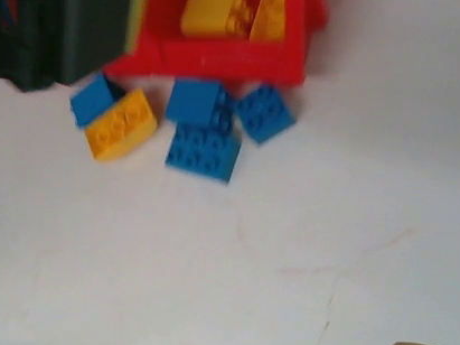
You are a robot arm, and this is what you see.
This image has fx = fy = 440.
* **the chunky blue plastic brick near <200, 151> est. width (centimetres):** 3.4
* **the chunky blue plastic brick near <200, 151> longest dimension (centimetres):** 5.0
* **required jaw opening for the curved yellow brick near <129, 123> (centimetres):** 3.7
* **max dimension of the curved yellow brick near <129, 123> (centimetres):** 6.3
